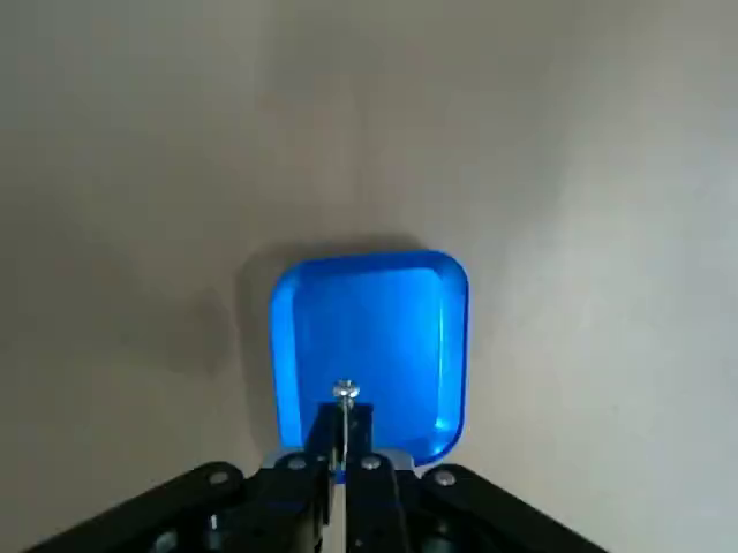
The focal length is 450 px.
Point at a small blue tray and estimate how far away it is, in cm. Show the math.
Pixel: (377, 322)
Opposite edges: (272, 358), (465, 358)
Apparent size = 465 − 272 = 193 px
Actual size ≈ 9.0 cm
Distance = focal length × actual size / apparent size = 450 × 9.0 / 193 = 21.0 cm
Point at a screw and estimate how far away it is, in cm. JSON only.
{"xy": [444, 478], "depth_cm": 10.3}
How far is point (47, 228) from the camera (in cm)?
16.3
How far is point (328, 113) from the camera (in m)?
0.181
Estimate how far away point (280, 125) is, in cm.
17.7
